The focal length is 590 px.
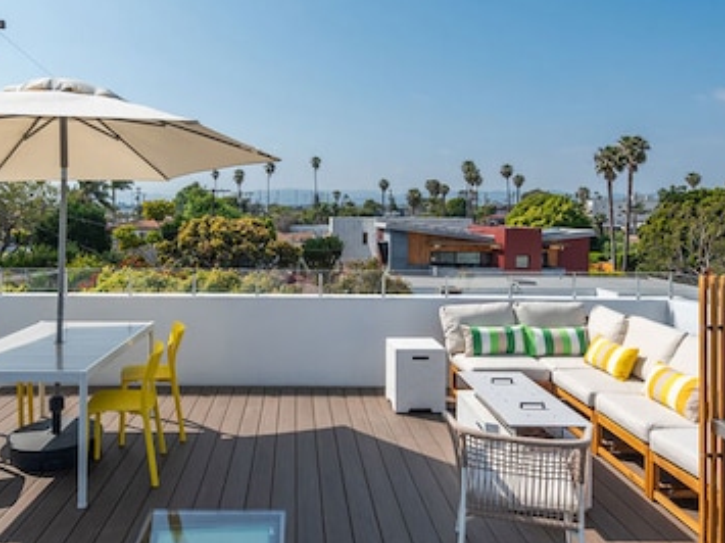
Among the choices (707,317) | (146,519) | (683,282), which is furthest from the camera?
(683,282)

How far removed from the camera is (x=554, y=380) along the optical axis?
4960 mm

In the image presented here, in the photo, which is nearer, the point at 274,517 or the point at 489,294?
the point at 274,517

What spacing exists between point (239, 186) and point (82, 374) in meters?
76.1

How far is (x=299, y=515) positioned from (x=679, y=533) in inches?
78.9

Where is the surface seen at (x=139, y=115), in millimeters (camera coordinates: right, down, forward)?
(-1150, -806, 2901)

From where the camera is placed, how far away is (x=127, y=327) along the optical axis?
14.7 feet

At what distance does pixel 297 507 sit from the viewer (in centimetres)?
337

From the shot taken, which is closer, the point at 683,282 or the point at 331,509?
the point at 331,509

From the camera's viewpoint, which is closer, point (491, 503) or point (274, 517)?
point (491, 503)

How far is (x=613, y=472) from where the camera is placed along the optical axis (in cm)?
422

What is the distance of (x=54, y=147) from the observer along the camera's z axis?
4.19 m

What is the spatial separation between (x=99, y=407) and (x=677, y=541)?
3.25 meters

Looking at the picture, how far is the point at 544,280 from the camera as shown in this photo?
20.6 ft

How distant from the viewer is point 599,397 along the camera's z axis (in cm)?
433

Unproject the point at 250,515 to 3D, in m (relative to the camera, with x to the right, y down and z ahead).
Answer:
(-0.62, 1.31, 3.24)

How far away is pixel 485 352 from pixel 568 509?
283 centimetres

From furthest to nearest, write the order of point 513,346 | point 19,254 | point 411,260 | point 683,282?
point 411,260 > point 19,254 > point 683,282 > point 513,346

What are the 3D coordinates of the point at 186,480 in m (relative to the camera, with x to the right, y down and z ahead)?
(-1.08, 1.27, 3.60)

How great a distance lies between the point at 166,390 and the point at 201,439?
1386 mm

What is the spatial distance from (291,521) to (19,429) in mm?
2283

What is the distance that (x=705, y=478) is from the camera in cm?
257

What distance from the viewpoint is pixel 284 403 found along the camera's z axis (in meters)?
5.25
